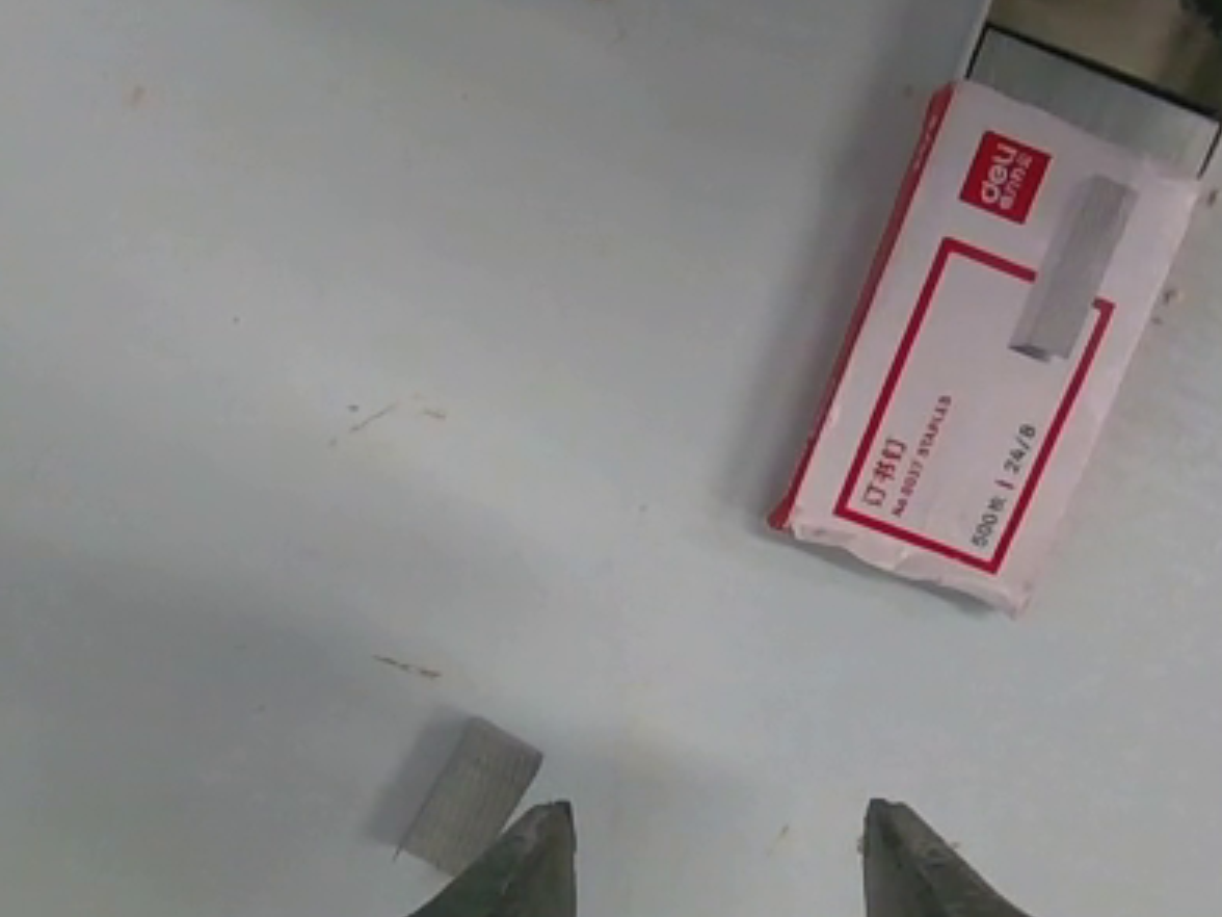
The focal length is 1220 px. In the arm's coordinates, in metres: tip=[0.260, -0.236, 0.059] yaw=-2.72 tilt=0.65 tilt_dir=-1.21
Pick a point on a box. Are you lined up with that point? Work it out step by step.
Box: at (1036, 235)
Spot straight below the gripper: (707, 691)
Offset right in the picture ≈ 0.046 m
Offset up in the picture ≈ 0.067 m
Picture right, in the arm's axes = (cos(yaw), sin(yaw)) = (cos(-2.72), sin(-2.72)) = (-0.912, -0.409)
Picture up, in the arm's axes = (-sin(yaw), cos(yaw)) = (0.409, -0.912)
Move = offset right × picture right + offset up × picture up = 0.046 × (-0.912, -0.409) + 0.067 × (0.409, -0.912) = (-0.015, -0.080) m
Goal = tip + move = (0.260, -0.236) + (-0.015, -0.080) = (0.245, -0.316) m
Length of the move = √((-0.015)² + (-0.080)²) = 0.081 m
Lined up (within 0.02 m)? 0.081 ≥ 0.02, so no
